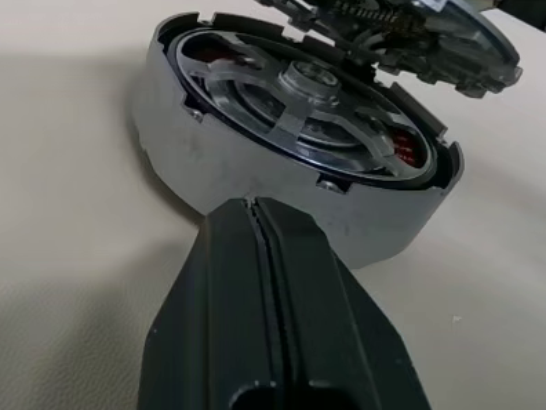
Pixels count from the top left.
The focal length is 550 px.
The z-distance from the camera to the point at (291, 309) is 2.5 inches.
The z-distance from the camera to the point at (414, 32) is 4.9 inches.
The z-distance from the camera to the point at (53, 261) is 4.3 inches.
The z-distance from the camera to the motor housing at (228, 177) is 4.8 inches.
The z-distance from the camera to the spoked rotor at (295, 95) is 5.5 inches.
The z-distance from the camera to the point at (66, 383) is 3.6 inches.
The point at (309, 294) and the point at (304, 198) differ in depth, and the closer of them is the point at (309, 294).
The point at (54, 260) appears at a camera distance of 4.3 inches.
